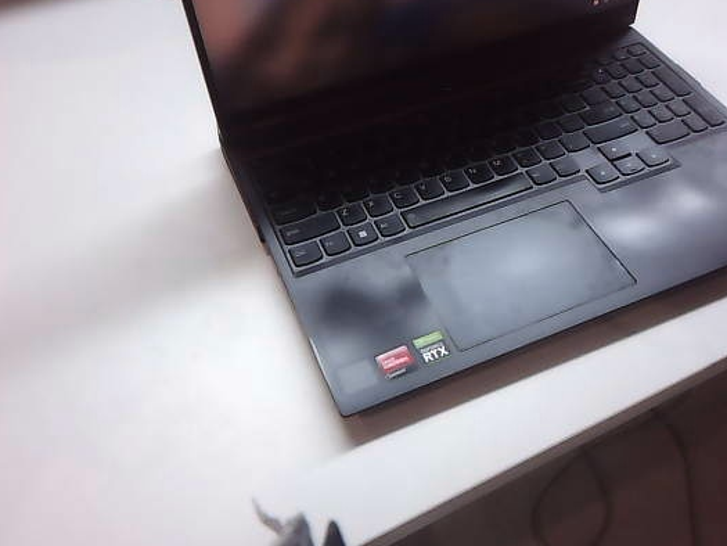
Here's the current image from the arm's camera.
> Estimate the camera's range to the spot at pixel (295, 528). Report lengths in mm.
roughly 309 millimetres
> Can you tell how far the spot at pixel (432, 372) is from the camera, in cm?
roughly 34.7 centimetres
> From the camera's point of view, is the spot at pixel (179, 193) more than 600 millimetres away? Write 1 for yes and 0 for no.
0
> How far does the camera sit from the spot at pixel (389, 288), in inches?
roughly 15.0 inches
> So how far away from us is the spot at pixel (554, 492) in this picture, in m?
roughly 1.069 metres
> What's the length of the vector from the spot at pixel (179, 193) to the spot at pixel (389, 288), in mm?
roughly 185 millimetres
